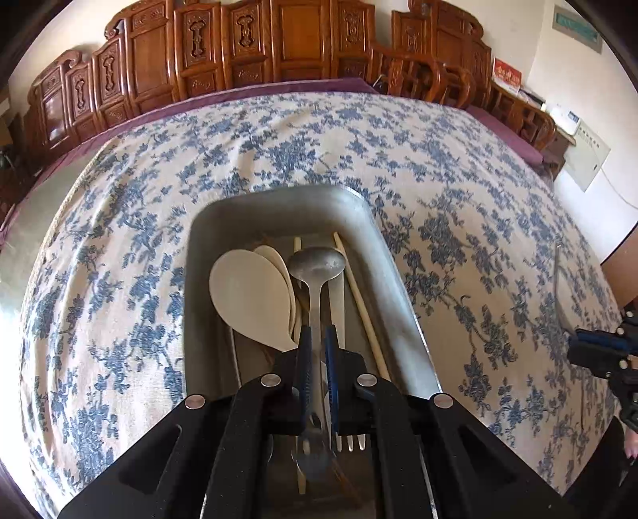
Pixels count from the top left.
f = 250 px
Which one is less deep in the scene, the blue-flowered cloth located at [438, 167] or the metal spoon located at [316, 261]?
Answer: The metal spoon
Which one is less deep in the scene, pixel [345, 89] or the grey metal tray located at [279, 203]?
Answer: The grey metal tray located at [279, 203]
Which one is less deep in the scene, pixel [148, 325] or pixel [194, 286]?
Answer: Pixel [194, 286]
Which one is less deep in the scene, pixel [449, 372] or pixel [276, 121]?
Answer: Pixel [449, 372]
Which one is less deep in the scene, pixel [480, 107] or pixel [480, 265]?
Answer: Pixel [480, 265]
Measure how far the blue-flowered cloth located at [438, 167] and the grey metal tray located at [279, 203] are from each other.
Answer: 25.8 centimeters
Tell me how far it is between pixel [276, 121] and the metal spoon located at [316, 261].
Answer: 29.5 centimeters
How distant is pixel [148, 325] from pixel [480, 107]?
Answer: 175.2 centimeters
